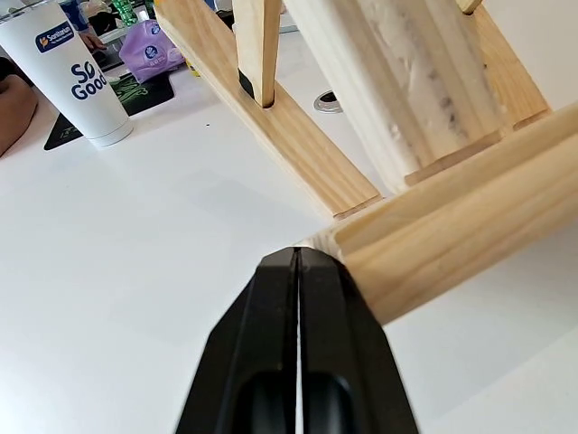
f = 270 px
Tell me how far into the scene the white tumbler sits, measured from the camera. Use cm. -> Depth: 34.8 centimetres.
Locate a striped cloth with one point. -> The camera can't see the striped cloth from here.
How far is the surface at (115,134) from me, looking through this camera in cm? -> It's about 41.4 centimetres away.
